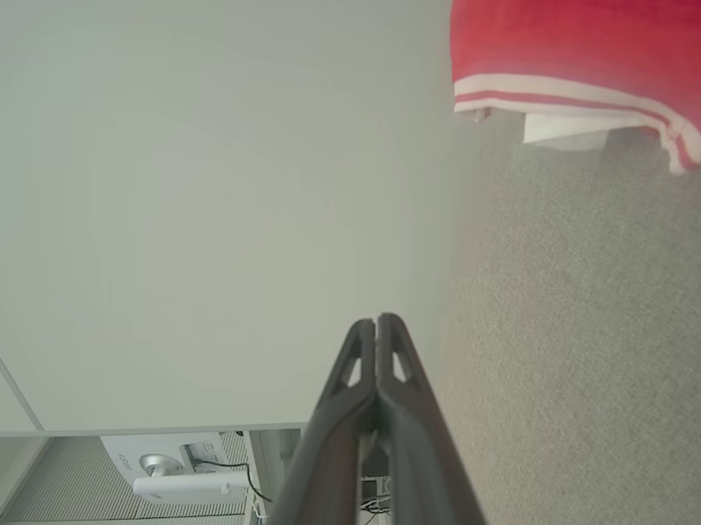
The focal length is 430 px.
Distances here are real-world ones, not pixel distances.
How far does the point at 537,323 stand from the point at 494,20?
0.532 ft

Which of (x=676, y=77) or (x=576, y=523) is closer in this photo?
(x=676, y=77)

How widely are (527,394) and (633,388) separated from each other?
9.4cm

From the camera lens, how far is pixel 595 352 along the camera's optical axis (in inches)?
7.56

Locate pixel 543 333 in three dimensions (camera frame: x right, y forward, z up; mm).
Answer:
(109, 237, -41)

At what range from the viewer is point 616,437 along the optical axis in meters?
0.177

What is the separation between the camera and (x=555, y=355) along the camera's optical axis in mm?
224

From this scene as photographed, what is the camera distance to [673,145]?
13.0cm

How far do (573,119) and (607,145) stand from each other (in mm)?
38

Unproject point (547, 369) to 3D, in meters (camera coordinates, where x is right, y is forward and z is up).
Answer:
(0.110, 0.233, -0.060)

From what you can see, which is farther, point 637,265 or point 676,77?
point 637,265

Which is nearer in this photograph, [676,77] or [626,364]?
[676,77]

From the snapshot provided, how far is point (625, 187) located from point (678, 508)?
0.404 ft

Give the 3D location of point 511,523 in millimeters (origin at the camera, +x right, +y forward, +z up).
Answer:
(110, 286, -179)

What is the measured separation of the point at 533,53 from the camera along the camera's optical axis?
0.510 feet

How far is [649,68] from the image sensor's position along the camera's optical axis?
126 mm

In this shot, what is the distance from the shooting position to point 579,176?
20.2 centimetres

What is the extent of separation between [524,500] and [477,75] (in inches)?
9.97

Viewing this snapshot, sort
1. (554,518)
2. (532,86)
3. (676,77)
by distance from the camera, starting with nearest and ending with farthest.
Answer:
(676,77) → (532,86) → (554,518)

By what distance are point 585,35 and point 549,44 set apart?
1.3cm

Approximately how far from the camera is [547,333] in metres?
0.233

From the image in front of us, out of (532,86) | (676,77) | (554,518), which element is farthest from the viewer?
(554,518)

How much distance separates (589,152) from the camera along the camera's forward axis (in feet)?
0.638
